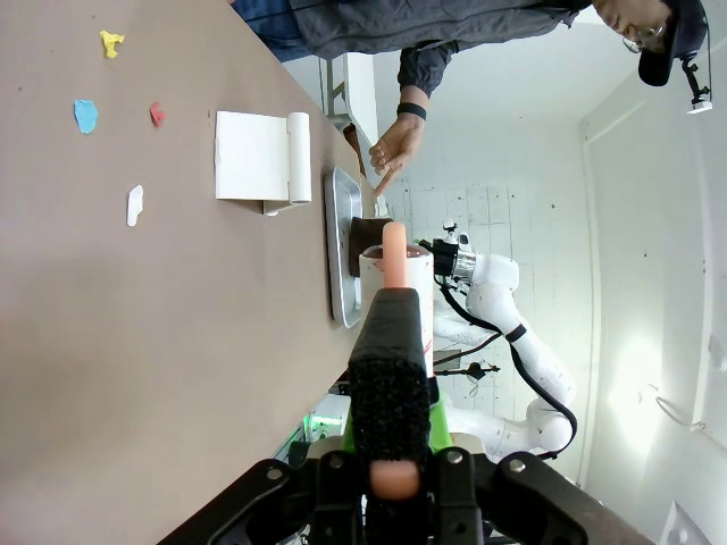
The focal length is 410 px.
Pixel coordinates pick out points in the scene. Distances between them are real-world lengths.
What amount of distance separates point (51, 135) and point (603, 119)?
3.872 m

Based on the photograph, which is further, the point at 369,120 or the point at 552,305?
the point at 552,305

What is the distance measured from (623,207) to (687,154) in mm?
1119

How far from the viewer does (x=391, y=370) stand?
0.308ft

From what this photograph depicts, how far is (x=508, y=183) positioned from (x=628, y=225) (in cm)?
141.7

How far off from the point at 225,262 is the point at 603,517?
43.8cm

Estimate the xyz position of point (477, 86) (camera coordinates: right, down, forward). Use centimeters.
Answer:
(99.9, -168.5, 326.2)

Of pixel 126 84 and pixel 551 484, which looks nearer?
pixel 551 484

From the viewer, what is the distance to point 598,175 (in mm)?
3381

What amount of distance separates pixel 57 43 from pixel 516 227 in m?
4.194

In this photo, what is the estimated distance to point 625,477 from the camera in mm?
2785

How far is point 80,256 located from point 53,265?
2.5 centimetres

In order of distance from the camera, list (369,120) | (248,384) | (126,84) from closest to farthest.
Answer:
(126,84), (248,384), (369,120)

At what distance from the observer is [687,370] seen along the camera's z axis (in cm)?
199.2

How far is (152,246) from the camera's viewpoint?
32.2 cm

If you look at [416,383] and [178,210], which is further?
[178,210]

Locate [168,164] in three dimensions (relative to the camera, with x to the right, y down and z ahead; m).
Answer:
(-0.180, -0.106, 0.342)

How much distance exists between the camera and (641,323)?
2.703 metres

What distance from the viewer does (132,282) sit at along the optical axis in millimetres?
293

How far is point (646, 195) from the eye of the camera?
2465 millimetres

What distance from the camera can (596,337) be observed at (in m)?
3.700

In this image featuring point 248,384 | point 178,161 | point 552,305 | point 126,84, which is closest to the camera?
point 126,84

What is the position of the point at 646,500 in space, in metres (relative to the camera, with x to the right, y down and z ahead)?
(2.191, 1.713, 2.318)
